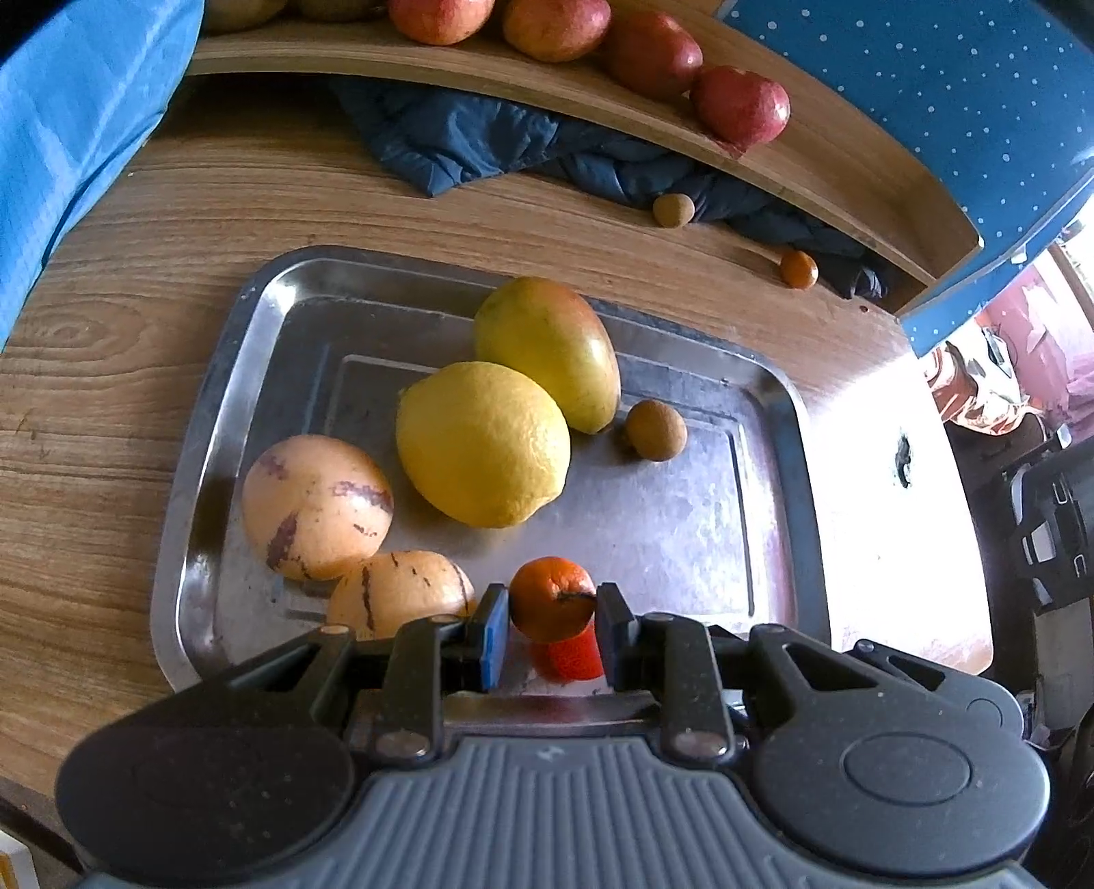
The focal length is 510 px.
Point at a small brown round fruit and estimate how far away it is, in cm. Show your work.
Pixel: (656, 430)
Endpoints: (625, 417), (685, 446)
Size in pixels = √((685 − 625)² + (446 − 417)²) = 67 px
Actual size ≈ 3.1 cm
Distance = focal length × actual size / size in pixels = 510 × 3.1 / 67 = 23.6 cm
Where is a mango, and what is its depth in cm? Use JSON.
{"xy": [548, 351], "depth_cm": 18.6}
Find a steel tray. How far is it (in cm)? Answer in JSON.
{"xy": [204, 438], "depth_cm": 15.5}
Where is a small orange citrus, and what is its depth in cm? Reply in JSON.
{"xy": [550, 597], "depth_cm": 13.6}
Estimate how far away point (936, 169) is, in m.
0.346
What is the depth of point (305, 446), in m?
0.145
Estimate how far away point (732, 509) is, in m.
0.248
